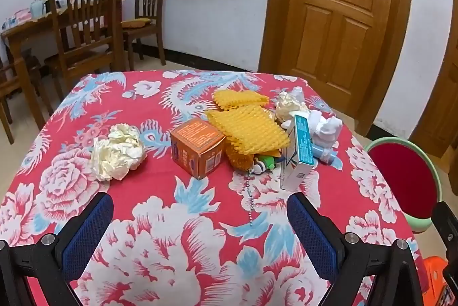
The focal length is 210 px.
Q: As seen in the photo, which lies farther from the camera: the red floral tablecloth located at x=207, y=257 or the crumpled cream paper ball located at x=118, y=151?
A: crumpled cream paper ball
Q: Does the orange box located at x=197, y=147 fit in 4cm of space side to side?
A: no
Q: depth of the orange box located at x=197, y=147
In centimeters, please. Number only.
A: 22
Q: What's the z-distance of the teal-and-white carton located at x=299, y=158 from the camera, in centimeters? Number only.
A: 20
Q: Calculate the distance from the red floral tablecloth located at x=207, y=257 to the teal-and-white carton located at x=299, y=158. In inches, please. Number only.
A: 5
